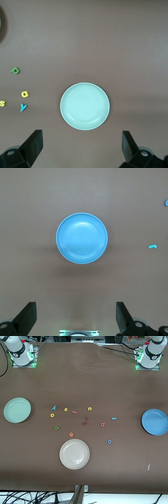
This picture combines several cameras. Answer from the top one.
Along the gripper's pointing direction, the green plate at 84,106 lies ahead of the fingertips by 39.3 cm.
